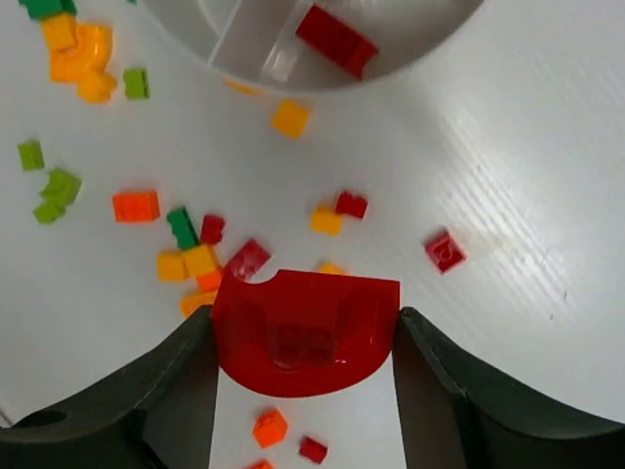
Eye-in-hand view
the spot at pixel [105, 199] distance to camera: 30.9 cm
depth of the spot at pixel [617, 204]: 26.6 cm
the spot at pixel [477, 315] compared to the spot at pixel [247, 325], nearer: the spot at pixel [247, 325]
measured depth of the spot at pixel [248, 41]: 21.0 cm
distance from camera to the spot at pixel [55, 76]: 28.8 cm
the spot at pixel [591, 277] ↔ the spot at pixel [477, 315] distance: 6.2 cm
